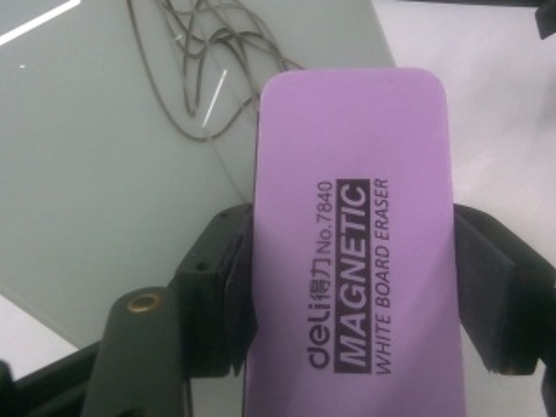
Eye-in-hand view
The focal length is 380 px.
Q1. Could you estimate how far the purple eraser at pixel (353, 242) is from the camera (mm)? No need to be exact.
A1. 85 millimeters

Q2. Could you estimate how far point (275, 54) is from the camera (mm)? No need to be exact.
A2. 176 millimeters

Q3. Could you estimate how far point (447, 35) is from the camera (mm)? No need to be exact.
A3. 406 millimeters

